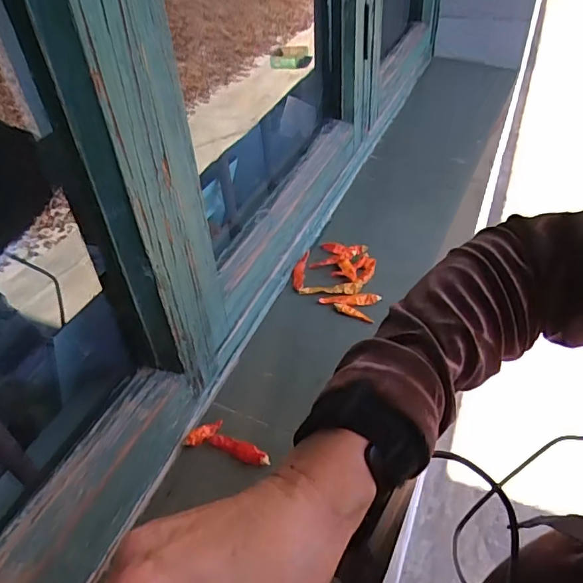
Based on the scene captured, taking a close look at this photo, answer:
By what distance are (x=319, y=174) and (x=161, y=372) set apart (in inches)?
13.35

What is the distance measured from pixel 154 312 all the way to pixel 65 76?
0.156m

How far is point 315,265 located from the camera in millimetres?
603

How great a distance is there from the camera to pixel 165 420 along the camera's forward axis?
0.378 m

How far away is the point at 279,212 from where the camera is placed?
0.552 metres

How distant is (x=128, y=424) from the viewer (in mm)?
349

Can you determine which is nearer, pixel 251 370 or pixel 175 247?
pixel 175 247

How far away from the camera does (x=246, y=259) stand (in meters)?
0.493

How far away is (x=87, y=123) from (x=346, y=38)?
1.601 feet

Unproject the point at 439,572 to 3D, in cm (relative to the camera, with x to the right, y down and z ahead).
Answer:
(35.3, 66.8, 120.3)

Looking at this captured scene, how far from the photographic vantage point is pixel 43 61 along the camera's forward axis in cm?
24.1

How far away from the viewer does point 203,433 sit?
432mm

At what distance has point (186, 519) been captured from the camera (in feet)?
0.672

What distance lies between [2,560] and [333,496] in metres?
0.210

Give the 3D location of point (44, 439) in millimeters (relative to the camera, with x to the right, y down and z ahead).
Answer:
(-204, 123, 417)

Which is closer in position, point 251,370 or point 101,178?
point 101,178

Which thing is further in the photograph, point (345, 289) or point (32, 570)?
point (345, 289)

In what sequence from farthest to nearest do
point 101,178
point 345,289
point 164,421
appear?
point 345,289 > point 164,421 > point 101,178

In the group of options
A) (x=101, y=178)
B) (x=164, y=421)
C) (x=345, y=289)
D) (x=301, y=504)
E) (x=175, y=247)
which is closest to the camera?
(x=301, y=504)

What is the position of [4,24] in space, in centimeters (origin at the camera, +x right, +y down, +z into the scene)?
(-13.3, -12.4, 23.5)

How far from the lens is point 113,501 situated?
0.343 m

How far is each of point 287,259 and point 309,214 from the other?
0.074 meters

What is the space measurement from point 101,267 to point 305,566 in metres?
0.224
